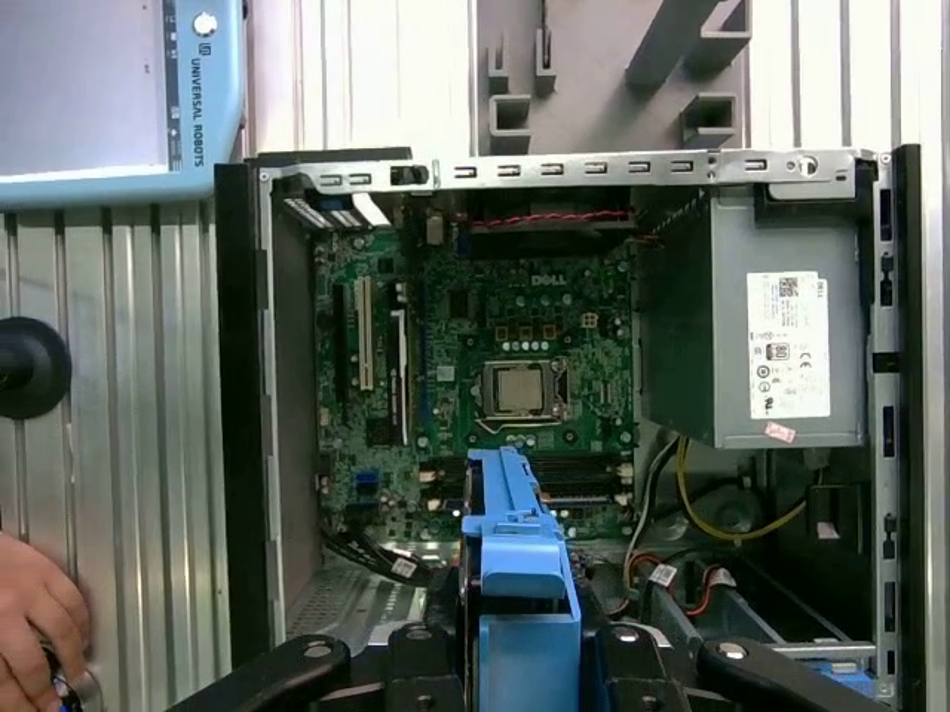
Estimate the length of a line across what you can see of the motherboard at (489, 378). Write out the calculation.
Real size: about 24.2 cm
Edge pixels: (317, 382), (632, 376)
Size in the image = sqrt((632 - 317)^2 + (382 - 376)^2) = 315 px
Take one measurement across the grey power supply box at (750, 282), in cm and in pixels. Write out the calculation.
Real size: about 13.8 cm
Edge pixels: (748, 187), (756, 446)
Size in the image = sqrt((756 - 748)^2 + (446 - 187)^2) = 259 px
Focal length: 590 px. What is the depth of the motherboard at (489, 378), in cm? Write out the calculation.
Distance = focal length * real size / size in the image = 590 * 24.2 / 315 = 45.3 cm
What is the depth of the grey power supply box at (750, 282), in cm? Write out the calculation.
Distance = focal length * real size / size in the image = 590 * 13.8 / 259 = 31.4 cm
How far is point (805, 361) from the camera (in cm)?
31.0
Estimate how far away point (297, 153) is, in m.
0.312
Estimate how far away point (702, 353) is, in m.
0.328
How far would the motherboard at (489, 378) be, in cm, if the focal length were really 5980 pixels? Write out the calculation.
Distance = focal length * real size / size in the image = 5980 * 24.2 / 315 = 459.4 cm
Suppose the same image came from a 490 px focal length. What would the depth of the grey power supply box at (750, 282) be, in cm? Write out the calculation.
Distance = focal length * real size / size in the image = 490 * 13.8 / 259 = 26.1 cm
